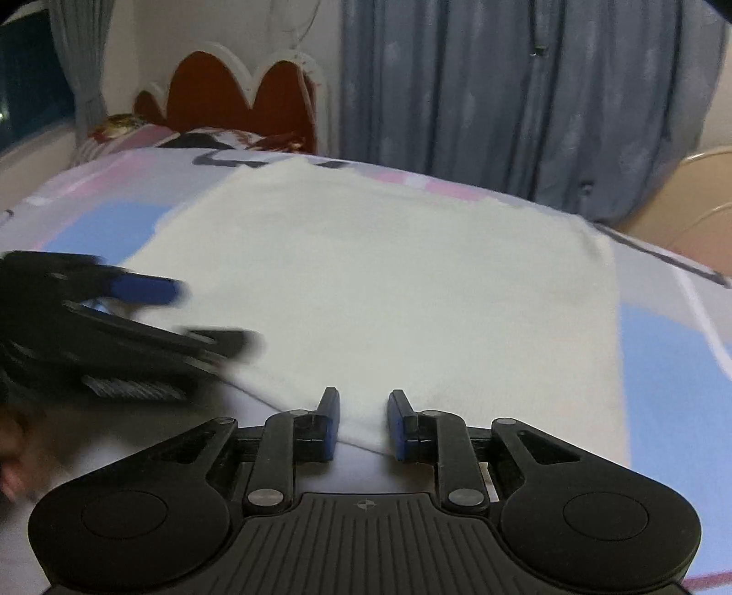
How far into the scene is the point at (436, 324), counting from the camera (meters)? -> 0.190 meters.
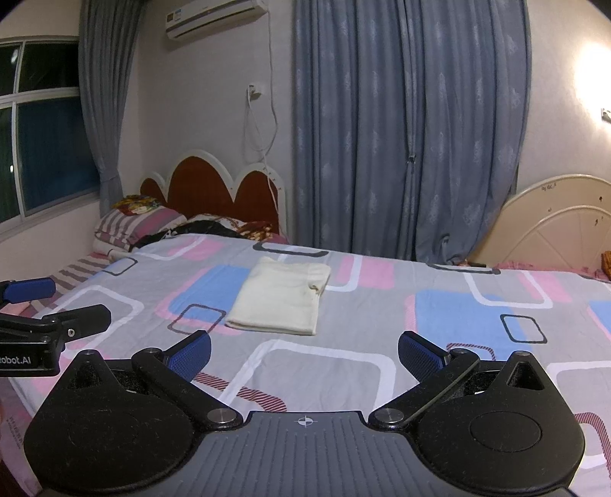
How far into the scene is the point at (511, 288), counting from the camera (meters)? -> 0.648 meters.
